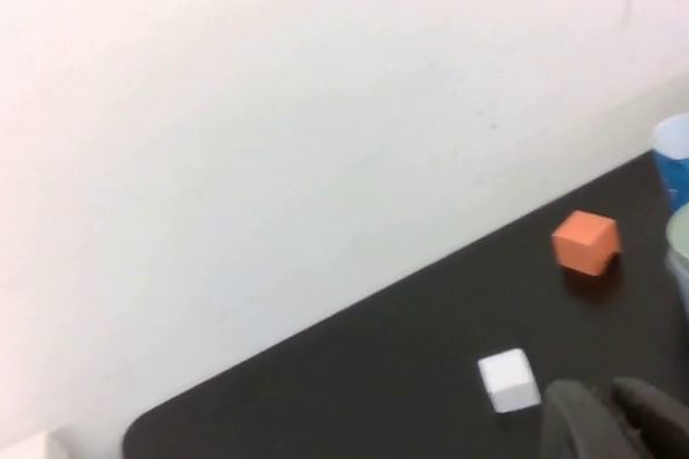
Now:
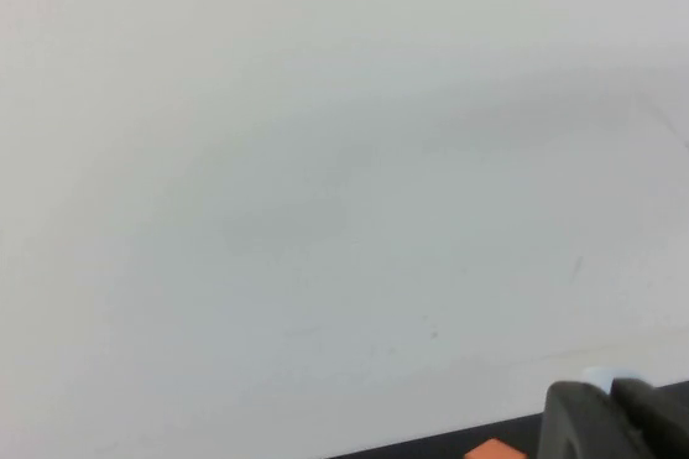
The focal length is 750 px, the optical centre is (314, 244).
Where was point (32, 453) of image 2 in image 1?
[159, 340]
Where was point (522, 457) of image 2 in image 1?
[610, 222]
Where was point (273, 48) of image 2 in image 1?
out of view
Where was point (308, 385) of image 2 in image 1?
[385, 210]
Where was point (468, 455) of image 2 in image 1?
[555, 235]
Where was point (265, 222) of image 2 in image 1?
[297, 72]
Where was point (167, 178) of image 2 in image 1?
[187, 62]
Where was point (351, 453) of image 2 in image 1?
[443, 257]
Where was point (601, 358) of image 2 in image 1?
[675, 91]
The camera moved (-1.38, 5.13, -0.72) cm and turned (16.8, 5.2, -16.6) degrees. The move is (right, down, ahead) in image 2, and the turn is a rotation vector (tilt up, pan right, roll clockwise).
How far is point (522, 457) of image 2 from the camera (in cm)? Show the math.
Same point in image 1: (610, 222)
Lens distortion: small
Corrected for the turn = (610, 222) rotated by (-16.8, -5.2, 16.6) degrees = (509, 520)
Disparity in y = 520 - 457 = 63 px
Pixels from centre = 520 - 244 = 276 px
Depth = (focal length · move down - pixels from centre · move ahead) / disparity = (750 · 5.13 - 276 · (-0.72)) / 63 = (3847.5 - (-198.72)) / 63 = 4046.22 / 63 = 64.2 cm
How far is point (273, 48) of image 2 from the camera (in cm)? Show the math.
Same point in image 1: out of view, so can't triangulate
Estimated depth ≈ 57.6 cm
